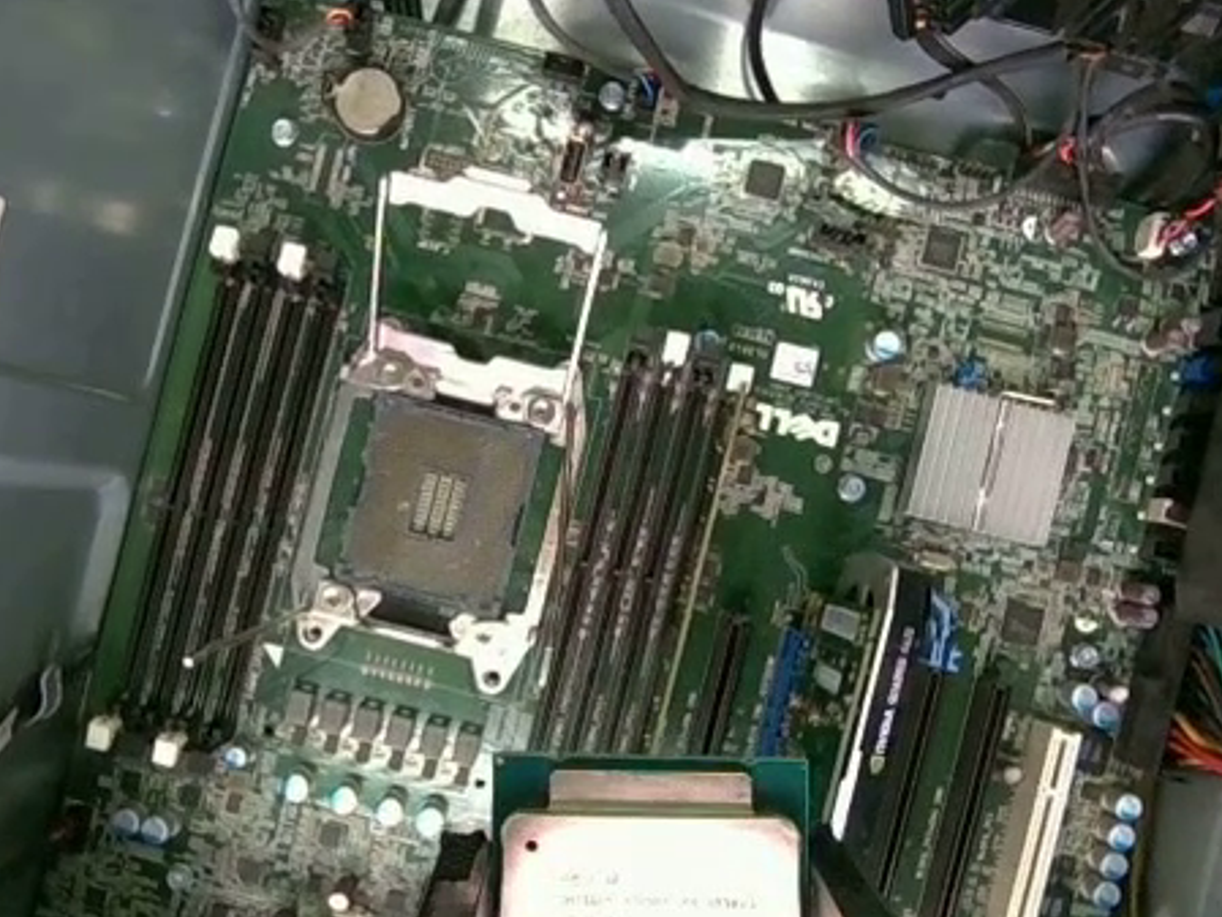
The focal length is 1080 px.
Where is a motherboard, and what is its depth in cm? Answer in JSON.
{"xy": [591, 428], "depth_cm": 32.9}
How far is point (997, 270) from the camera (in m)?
0.331
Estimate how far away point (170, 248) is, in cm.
31.5
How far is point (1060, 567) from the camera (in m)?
0.329
